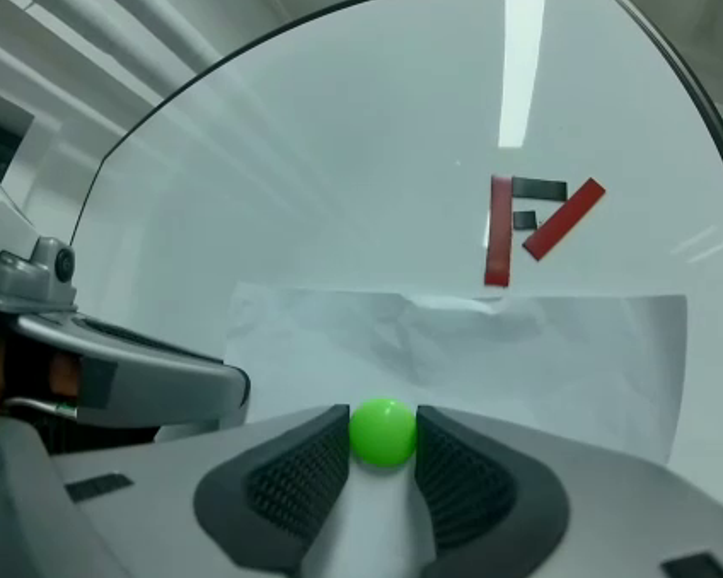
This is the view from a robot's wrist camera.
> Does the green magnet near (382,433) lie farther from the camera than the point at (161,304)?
nope
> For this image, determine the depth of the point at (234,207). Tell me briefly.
It's 18.3 centimetres away.
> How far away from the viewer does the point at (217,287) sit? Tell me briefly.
The camera is 17.0 centimetres from the point at (217,287).
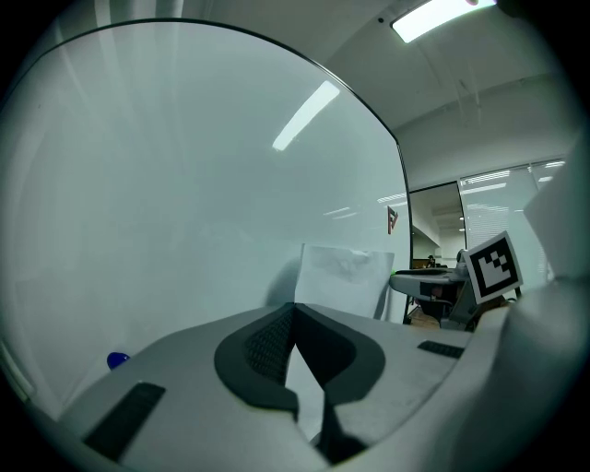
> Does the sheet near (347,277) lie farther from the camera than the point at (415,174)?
nope
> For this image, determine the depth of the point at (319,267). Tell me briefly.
It's 14.2 centimetres away.
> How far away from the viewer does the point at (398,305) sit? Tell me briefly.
The camera is 26.8 centimetres from the point at (398,305).
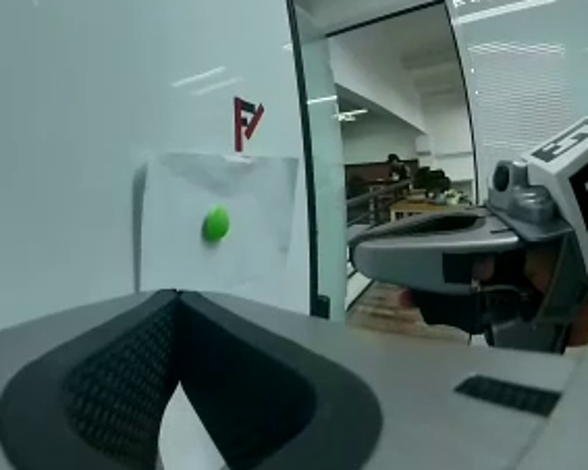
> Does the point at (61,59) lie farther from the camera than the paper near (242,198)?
nope
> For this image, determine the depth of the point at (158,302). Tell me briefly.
It's 10.1 centimetres away.
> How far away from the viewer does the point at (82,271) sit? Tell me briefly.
The camera is 17.4 centimetres from the point at (82,271).
